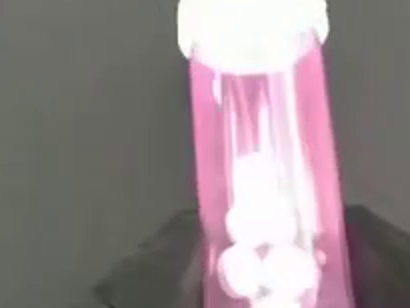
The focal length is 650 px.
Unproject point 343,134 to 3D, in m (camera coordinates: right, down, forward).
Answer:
(0.025, -0.004, 0.116)

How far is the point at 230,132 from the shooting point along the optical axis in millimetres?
102

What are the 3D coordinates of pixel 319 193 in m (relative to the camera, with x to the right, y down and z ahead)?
(0.017, 0.006, 0.099)

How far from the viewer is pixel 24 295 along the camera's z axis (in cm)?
10.9

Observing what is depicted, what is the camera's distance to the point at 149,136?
0.390ft

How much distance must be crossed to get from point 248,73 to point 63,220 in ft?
0.14

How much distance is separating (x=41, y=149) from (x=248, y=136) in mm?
42

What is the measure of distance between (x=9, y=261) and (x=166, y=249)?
0.125 ft

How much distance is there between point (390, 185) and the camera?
0.365 ft

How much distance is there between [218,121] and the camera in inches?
4.09

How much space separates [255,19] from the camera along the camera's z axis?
10.6 centimetres

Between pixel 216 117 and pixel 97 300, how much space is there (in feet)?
0.14

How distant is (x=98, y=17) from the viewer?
131 mm

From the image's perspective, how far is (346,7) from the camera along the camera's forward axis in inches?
4.98

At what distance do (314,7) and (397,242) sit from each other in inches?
1.71

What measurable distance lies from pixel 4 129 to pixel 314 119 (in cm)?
5.9

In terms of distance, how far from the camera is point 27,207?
11.6 centimetres

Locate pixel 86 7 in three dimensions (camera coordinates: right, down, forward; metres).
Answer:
(-0.024, -0.030, 0.132)
